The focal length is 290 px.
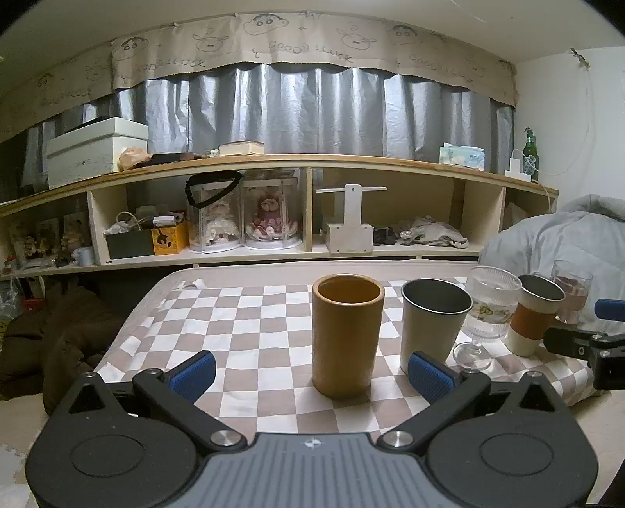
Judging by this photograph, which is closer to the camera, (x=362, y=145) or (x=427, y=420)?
(x=427, y=420)

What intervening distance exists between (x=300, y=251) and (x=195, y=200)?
1.180 feet

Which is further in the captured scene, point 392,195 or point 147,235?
point 392,195

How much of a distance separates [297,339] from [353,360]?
13.7 cm

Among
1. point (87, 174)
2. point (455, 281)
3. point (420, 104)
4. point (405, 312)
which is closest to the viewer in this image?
point (405, 312)

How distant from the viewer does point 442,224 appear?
97.9 centimetres

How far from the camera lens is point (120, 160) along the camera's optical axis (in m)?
0.687

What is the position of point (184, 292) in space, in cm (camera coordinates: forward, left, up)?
(52.2, 24.2, -1.3)

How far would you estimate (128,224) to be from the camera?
32.61 inches

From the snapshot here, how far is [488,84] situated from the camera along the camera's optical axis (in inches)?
36.51

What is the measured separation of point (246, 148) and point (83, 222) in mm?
731

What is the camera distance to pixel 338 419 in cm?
27.5

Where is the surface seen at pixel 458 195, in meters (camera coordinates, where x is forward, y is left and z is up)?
(1.095, -0.624, 0.385)

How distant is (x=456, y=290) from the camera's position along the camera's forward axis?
32.2cm

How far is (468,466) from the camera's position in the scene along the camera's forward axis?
0.046 meters

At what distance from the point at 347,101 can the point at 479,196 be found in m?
0.644

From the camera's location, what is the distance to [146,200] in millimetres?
972

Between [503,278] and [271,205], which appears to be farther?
[271,205]

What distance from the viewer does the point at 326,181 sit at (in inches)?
40.20

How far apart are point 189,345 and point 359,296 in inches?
9.60

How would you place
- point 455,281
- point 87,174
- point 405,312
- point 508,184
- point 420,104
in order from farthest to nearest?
point 420,104 → point 508,184 → point 87,174 → point 455,281 → point 405,312

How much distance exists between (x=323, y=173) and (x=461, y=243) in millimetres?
565

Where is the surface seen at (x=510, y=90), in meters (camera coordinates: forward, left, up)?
(0.933, -0.974, 0.954)
